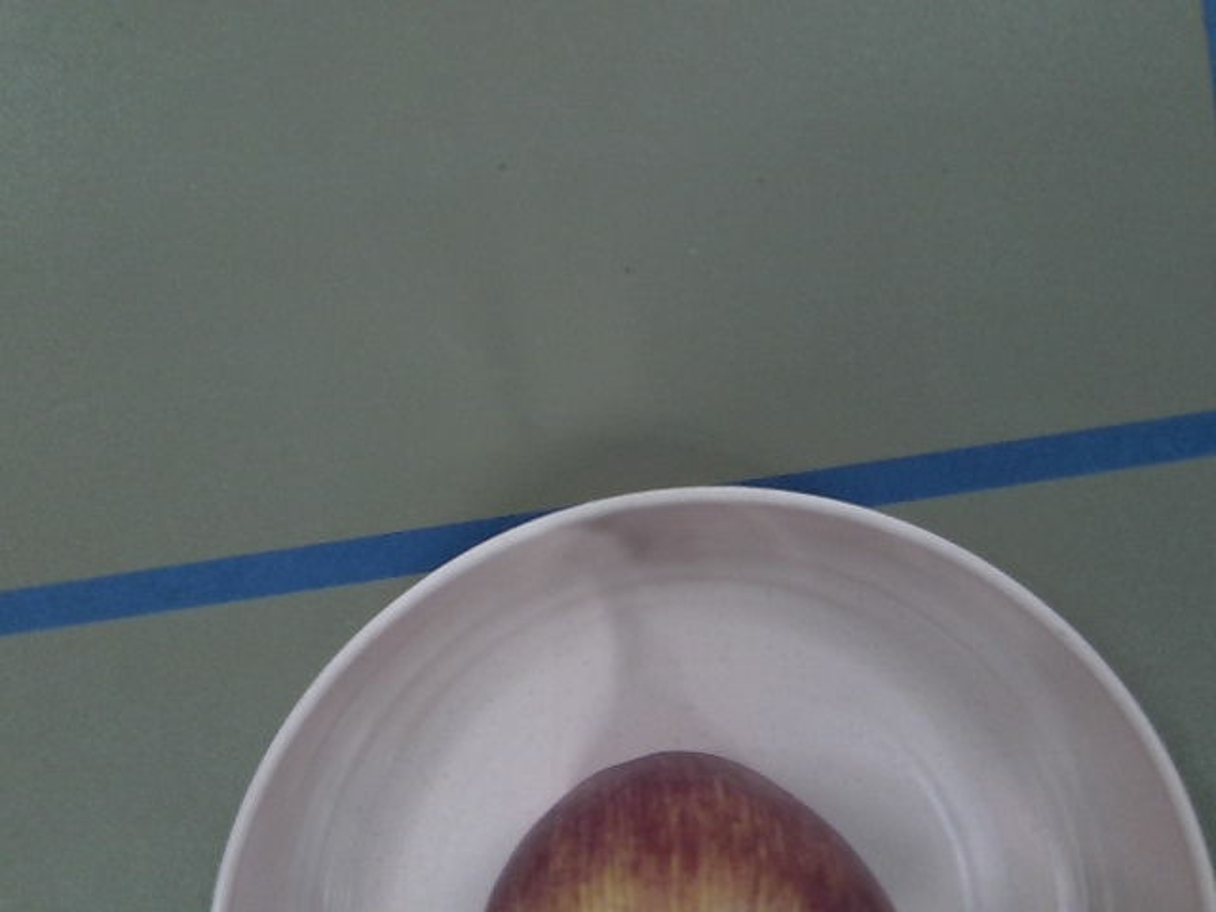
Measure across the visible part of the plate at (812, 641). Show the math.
True span: about 16.0 cm
Edges: (301, 700), (1131, 700)
Span in the image = 1131 - 301 = 830 px
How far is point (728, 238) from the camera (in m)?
0.20
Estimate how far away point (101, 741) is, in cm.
19.9
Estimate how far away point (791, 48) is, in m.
0.19
